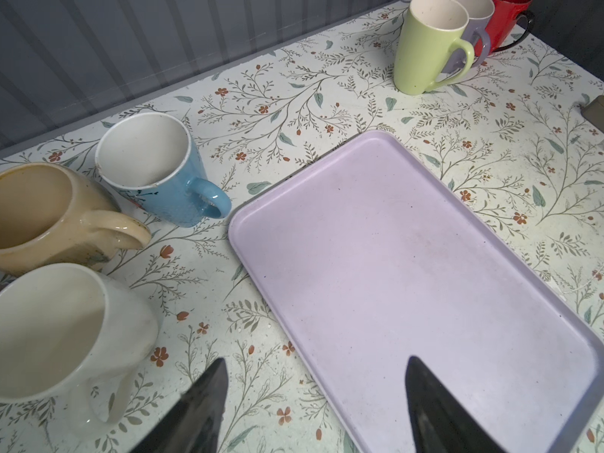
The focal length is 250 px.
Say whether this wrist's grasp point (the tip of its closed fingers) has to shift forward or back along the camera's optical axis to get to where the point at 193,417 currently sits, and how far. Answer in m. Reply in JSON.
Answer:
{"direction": "back", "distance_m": 0.024}

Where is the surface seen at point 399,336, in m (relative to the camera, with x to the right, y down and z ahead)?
(0.105, 0.110, 0.268)

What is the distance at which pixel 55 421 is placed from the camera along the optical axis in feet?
0.801

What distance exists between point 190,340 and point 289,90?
0.363 m

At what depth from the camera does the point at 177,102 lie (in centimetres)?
40.3

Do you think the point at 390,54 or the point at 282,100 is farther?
the point at 390,54

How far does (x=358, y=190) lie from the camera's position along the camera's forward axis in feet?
1.114

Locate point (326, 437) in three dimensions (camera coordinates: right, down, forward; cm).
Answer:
(2.3, 18.4, 23.6)

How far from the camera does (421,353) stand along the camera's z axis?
261mm

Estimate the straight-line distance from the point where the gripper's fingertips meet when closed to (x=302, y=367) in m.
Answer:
0.186

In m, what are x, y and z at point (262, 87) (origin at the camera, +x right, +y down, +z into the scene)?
(-0.064, -0.211, 0.419)

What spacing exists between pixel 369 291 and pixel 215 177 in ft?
0.795

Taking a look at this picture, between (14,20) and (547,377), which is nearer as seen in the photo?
(547,377)

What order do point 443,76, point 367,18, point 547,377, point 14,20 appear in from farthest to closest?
point 367,18 → point 443,76 → point 14,20 → point 547,377

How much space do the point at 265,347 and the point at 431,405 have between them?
22.0 centimetres

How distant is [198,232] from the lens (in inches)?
12.51

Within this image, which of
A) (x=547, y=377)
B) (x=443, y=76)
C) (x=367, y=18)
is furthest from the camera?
(x=367, y=18)

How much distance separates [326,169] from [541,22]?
0.598m

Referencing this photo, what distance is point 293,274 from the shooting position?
294 millimetres

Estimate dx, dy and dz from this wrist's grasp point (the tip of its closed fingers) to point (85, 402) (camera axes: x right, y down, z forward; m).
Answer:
(-0.143, 0.055, 0.078)

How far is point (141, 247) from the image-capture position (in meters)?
0.267

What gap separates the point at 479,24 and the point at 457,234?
306 millimetres

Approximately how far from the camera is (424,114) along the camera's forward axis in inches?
15.84

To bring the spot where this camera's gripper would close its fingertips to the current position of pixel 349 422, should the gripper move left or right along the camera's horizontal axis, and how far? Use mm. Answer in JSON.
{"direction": "right", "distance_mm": 41}

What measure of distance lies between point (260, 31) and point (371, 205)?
0.369 meters

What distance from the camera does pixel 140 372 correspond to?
10.22 inches

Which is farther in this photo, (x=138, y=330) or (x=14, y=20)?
(x=14, y=20)
